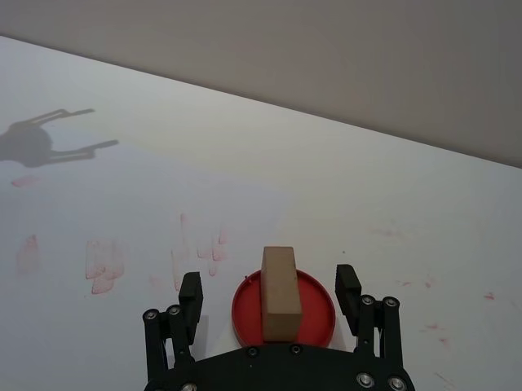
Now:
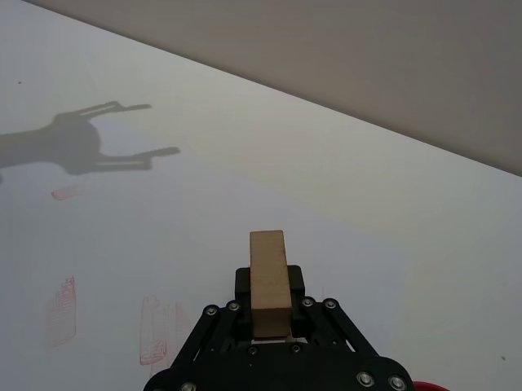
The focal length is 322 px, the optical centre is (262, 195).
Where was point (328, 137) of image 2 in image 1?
[242, 122]
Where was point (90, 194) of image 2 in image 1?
[44, 179]
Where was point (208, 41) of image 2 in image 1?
[143, 53]
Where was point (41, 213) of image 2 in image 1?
[5, 195]
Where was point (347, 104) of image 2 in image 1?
[262, 95]
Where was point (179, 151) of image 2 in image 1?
[118, 142]
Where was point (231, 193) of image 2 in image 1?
[158, 169]
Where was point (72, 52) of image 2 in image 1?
[21, 71]
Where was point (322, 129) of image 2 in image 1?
[238, 116]
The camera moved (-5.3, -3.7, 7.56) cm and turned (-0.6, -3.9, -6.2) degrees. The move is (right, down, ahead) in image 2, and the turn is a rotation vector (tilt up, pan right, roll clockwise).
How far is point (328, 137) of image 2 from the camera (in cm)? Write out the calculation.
Same point in image 1: (242, 122)
Lens distortion: small
With the camera's turn undone = (242, 122) rotated by (0.6, 3.9, 6.2) degrees = (272, 118)
Shift in x = 272 − 328 = -56 px
Pixels from centre = 272 − 262 = 10 px
Depth = (focal length × move right − pixels from centre × move ahead) ÷ shift = (322 × (-5.3) − 10 × 7.56) ÷ (-56) = (-1706.6 − 75.6) ÷ (-56) = -1782.2 ÷ (-56) = 31.8 cm
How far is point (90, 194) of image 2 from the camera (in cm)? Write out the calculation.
Same point in image 1: (44, 179)
Lens distortion: small
With the camera's turn undone = (44, 179) rotated by (0.6, 3.9, 6.2) degrees = (77, 155)
Shift in y = 155 − 194 = -39 px
Pixels from centre = 155 − 195 = -40 px
Depth = (focal length × move down − pixels from centre × move ahead) ÷ shift = (322 × (-3.7) − (-40) × 7.56) ÷ (-39) = (-1191.4 − (-302.4)) ÷ (-39) = -889 ÷ (-39) = 22.8 cm
